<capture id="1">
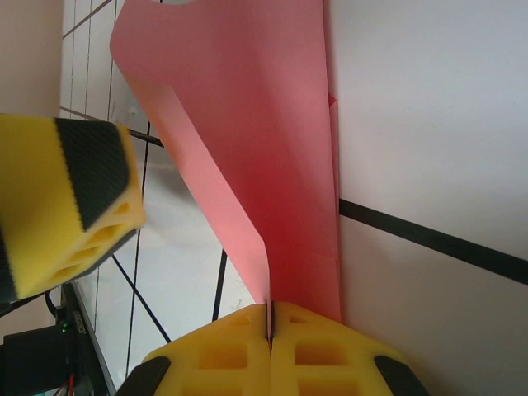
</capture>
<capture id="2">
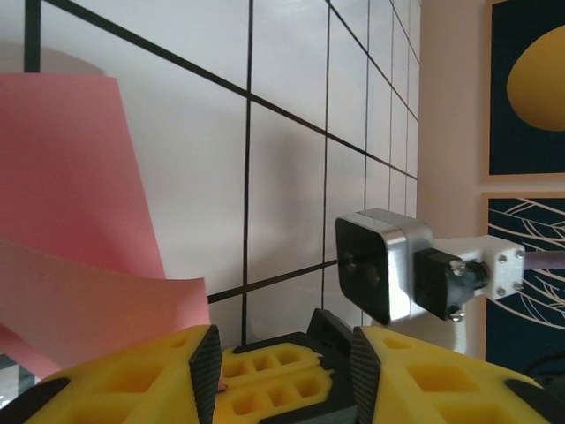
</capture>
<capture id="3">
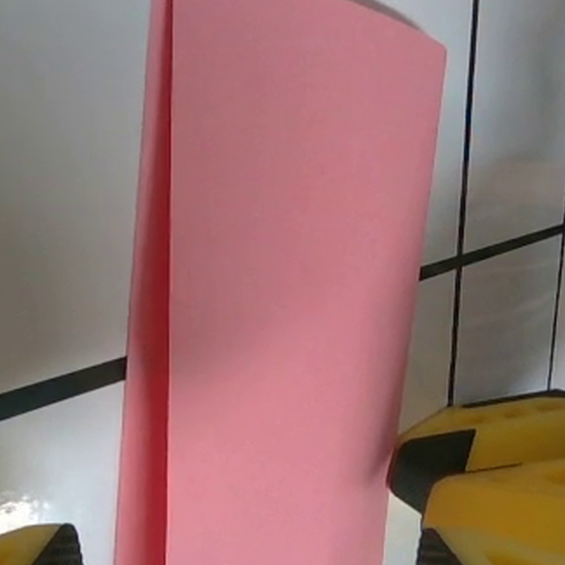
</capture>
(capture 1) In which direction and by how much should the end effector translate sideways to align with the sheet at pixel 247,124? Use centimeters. 0.7 cm to the left.
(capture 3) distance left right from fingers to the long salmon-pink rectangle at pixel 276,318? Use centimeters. 0.6 cm to the right.
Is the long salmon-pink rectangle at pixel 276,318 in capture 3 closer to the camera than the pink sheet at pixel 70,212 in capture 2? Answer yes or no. No.
